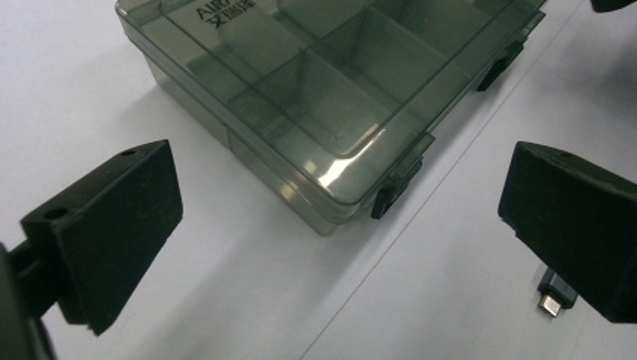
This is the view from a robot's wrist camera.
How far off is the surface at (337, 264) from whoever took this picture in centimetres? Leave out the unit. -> 14.9
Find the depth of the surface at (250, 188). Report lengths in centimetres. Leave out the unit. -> 16.0
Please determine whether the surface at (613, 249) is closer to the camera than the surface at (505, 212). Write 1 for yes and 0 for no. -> 1
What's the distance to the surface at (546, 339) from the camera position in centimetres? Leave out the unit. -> 14.9
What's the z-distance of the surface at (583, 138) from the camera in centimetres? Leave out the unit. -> 20.8
